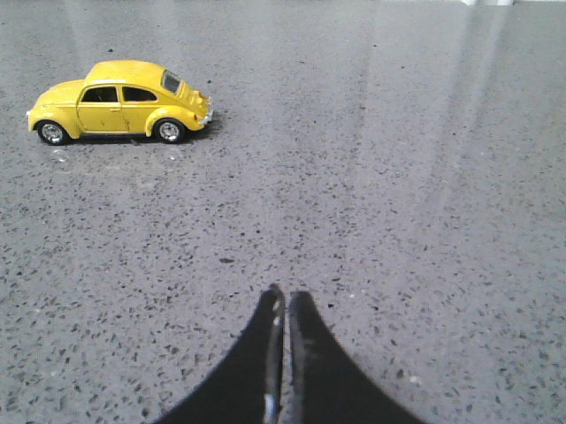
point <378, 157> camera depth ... 26 cm
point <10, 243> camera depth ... 20 cm
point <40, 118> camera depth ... 26 cm
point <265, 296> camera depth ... 11 cm
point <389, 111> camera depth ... 31 cm
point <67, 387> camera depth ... 14 cm
